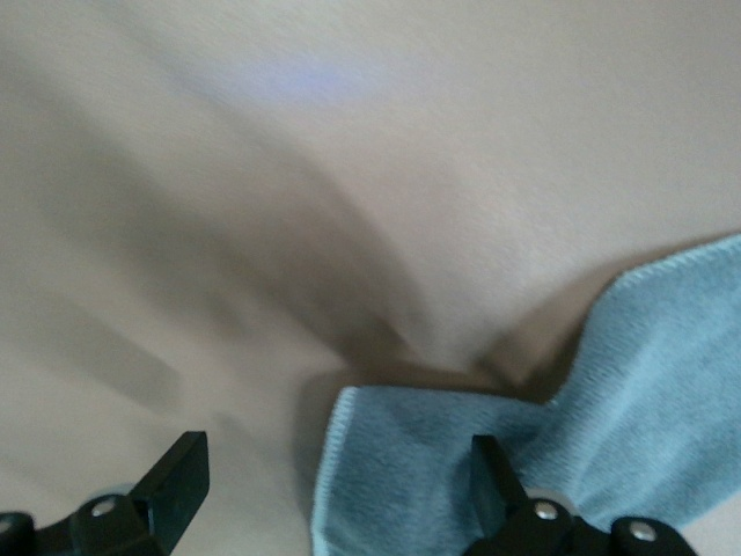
claw tip to the towel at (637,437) distance: 0.117 metres.
